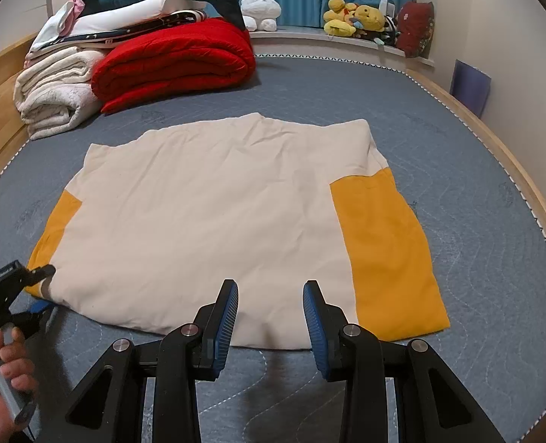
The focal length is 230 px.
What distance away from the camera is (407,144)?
457mm

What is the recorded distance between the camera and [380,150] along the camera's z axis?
0.43 meters

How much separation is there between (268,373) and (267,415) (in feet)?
0.15

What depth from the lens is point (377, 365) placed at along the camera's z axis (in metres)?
0.06

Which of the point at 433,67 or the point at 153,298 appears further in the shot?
the point at 433,67

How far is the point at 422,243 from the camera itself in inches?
10.47

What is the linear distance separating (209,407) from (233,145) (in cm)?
36.9

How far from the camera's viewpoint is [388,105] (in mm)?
602

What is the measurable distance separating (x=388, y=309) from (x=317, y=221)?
0.14m

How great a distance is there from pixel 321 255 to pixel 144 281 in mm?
211

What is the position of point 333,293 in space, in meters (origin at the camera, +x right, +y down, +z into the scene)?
(0.065, 0.077, 0.238)

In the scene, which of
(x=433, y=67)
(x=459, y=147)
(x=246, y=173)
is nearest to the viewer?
(x=246, y=173)

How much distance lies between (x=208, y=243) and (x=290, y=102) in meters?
0.48

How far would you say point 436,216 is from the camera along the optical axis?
0.32 m

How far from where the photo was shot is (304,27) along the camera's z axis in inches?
44.87

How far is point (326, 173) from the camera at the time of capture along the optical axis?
331 millimetres

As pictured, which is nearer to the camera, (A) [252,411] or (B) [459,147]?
(A) [252,411]

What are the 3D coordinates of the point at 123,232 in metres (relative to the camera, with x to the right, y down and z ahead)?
(-0.211, 0.016, 0.282)

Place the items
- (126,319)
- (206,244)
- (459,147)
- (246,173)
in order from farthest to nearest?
(459,147), (246,173), (206,244), (126,319)

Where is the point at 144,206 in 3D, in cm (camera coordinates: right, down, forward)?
(-19.3, -2.4, 31.5)

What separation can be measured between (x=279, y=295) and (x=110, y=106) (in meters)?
0.84

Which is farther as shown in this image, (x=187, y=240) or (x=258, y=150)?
(x=258, y=150)

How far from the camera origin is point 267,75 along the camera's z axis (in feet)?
2.44
